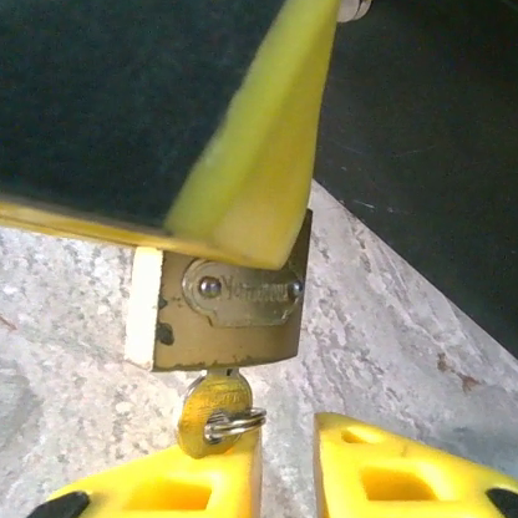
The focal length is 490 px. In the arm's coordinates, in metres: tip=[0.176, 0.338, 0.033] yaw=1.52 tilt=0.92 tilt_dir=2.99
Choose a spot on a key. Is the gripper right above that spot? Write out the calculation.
Key: pixel (219, 414)
Spot straight below the gripper: (279, 448)
Offset right in the picture ≈ -0.013 m
Offset up in the picture ≈ 0.001 m
Picture right, in the arm's axes = (cos(yaw), sin(yaw)) = (cos(1.52), sin(1.52)) = (0.051, 0.999)
Picture up, in the arm's axes = (-sin(yaw), cos(yaw)) = (-0.999, 0.051)
Move = offset right × picture right + offset up × picture up = -0.013 × (0.051, 0.999) + 0.001 × (-0.999, 0.051) = (-0.002, -0.013) m
Target = tip + move = (0.176, 0.338) + (-0.002, -0.013) = (0.174, 0.325) m
Length of the move = √((-0.002)² + (-0.013)²) = 0.013 m
Lined up (within 0.02 m)? 0.013 < 0.02, so yes
